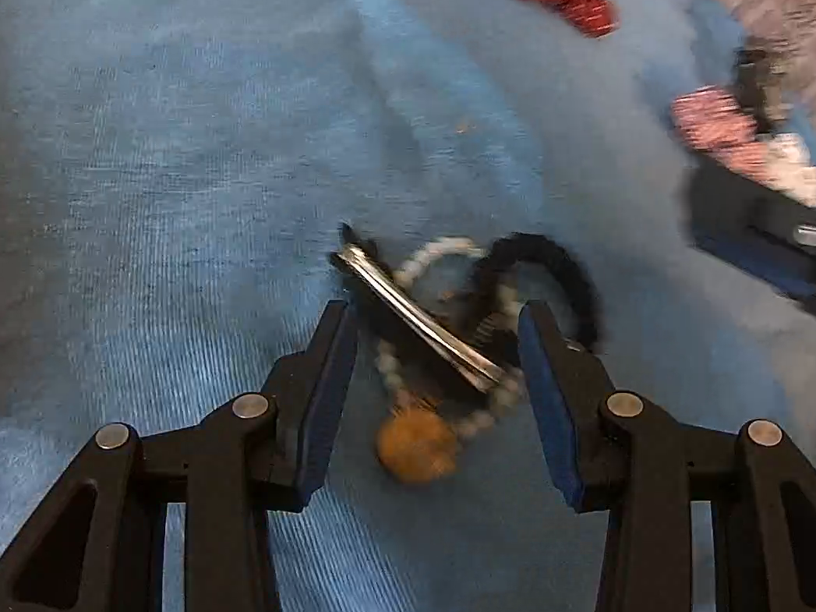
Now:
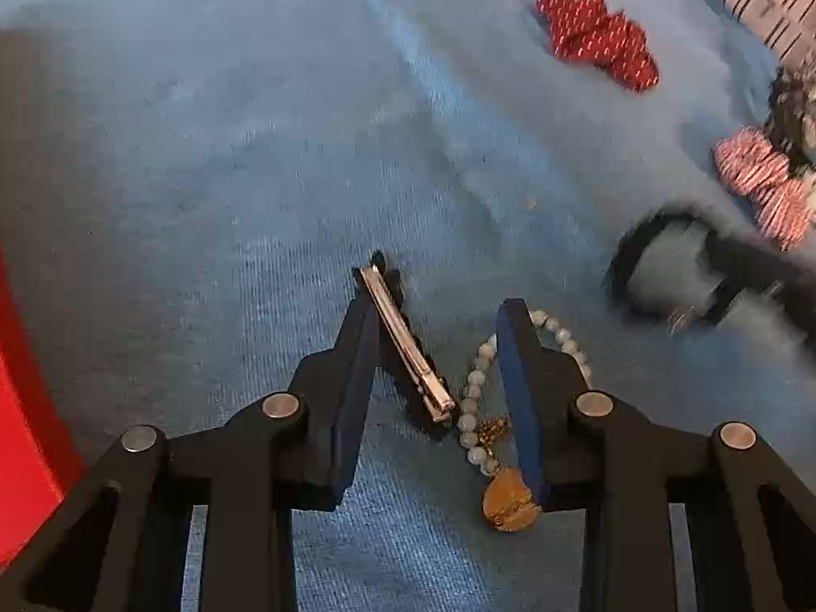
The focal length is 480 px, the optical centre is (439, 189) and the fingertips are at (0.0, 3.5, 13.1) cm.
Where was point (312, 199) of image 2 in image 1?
[217, 103]
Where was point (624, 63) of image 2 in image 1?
[578, 5]
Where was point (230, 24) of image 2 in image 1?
out of view
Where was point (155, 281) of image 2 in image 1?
[44, 179]
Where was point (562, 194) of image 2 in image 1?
[499, 126]
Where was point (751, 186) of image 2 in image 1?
[707, 142]
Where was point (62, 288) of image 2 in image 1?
out of view
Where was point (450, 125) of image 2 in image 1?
[381, 41]
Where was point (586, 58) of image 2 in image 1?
out of view
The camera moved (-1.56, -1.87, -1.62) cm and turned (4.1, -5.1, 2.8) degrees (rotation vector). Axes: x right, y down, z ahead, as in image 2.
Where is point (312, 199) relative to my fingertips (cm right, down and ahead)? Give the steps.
In image 1: (217, 103)
Lens distortion: too large to triangulate
Depth by eye ≈ 17.3 cm
Right of the camera = (x - centre x) · depth / focal length = (312 - 439) · 17.3 / 480 = -4.6 cm
Down from the camera = (y - centre y) · depth / focal length = (199 - 189) · 17.3 / 480 = 0.4 cm
From the fingertips = (right, down, depth) - fingertips = (-4.6, 0.4, 17.3) - (0.0, 3.5, 13.1) = (-4.6, -3.1, 4.2) cm
If I closed now, would that point be between the fingertips? no
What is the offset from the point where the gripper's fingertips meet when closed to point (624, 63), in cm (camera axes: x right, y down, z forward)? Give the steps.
In image 1: (578, 5)
Lens distortion: too large to triangulate
Depth by eye ≈ 30.7 cm
Right of the camera ≈ 12.8 cm
Down from the camera ≈ -8.7 cm
From the fingertips = (right, down, depth) - fingertips = (12.8, -8.7, 30.7) - (0.0, 3.5, 13.1) = (12.8, -12.2, 17.6) cm
If I closed now, would that point be between the fingertips? no
